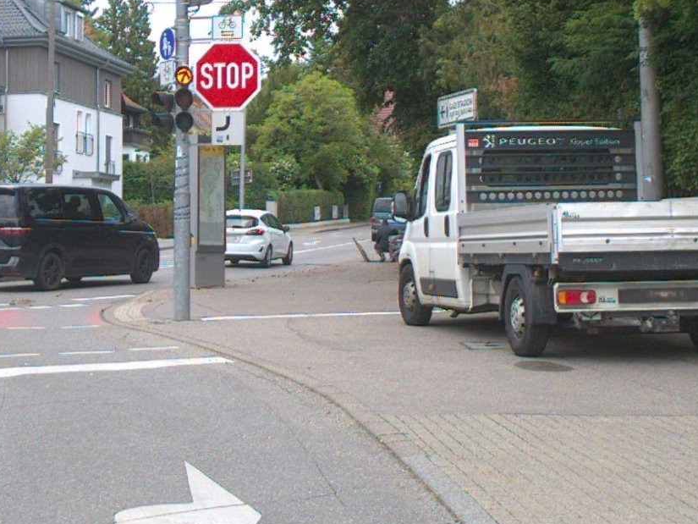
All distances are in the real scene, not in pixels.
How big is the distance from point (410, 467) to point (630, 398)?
3145 millimetres

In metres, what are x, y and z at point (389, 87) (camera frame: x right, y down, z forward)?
(0.88, -3.62, 29.90)

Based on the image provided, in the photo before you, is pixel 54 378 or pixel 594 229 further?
pixel 594 229

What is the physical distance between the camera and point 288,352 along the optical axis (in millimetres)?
13365

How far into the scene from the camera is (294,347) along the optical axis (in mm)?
13757

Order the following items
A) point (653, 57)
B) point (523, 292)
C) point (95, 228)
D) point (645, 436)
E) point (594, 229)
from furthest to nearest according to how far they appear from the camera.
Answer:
point (95, 228), point (653, 57), point (523, 292), point (594, 229), point (645, 436)

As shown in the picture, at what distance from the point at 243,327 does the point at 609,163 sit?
15.0 ft

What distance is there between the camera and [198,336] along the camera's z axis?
1518 centimetres

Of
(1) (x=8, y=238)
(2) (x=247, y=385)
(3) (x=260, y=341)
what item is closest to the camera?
(2) (x=247, y=385)

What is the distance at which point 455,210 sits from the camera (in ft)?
49.0

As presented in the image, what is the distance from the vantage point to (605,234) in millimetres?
11956

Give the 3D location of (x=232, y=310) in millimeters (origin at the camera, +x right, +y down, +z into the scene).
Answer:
(-1578, 631, 18559)

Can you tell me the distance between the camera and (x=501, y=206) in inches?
587

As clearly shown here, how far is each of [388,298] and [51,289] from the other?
641cm

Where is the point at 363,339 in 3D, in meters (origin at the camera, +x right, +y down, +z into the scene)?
(0.14, 0.77, 14.67)

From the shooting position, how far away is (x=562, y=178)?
14933 mm

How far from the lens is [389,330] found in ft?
51.1

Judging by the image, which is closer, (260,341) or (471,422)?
(471,422)

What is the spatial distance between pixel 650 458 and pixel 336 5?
2339 cm

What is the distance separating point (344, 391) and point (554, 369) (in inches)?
88.6

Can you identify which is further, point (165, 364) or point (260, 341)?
point (260, 341)

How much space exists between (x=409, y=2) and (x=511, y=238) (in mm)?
14427

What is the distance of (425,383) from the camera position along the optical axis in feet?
35.7
